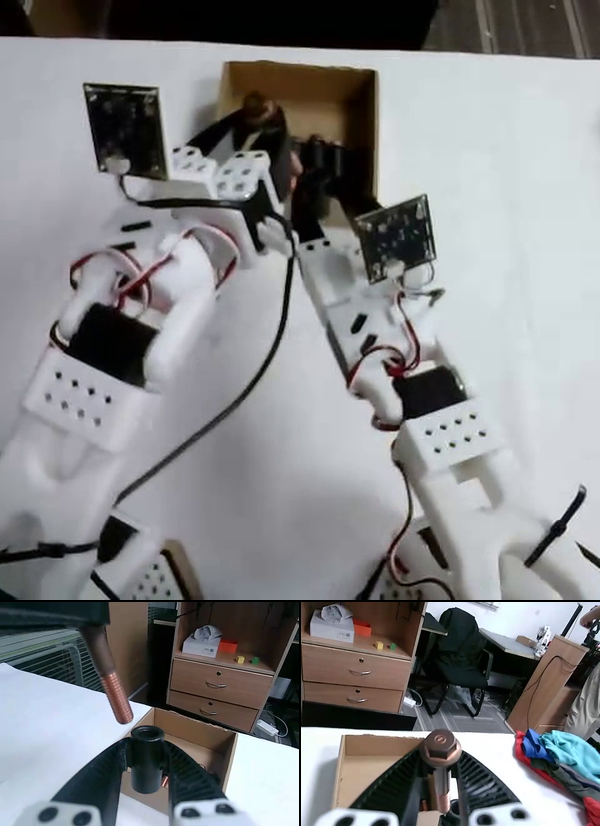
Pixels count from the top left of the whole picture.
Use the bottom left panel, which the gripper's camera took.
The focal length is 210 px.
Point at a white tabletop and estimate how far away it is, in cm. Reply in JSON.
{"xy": [42, 709], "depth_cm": 45.4}
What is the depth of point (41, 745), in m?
0.365
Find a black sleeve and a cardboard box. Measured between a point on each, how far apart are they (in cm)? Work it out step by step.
Black sleeve: at (146, 775), depth ≈ 13.0 cm
Cardboard box: at (192, 728), depth ≈ 38.0 cm
Gap in the image plane ≈ 7.4 cm
Depth gap = 38.0 - 13.0 = 25.0 cm
Straight-line distance = √(gap in the image plane² + depth gap²) = √(7.4² + 25.0²) = 26.1 cm
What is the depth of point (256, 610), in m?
1.147
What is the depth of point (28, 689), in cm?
52.1
